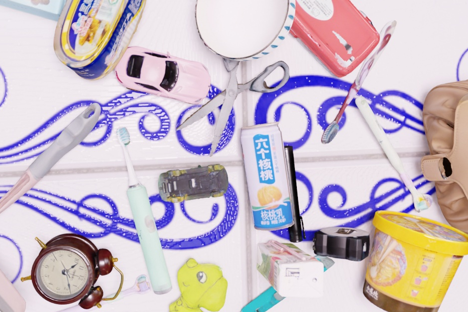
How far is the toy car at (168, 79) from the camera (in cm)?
57.4
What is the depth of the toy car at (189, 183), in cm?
59.2
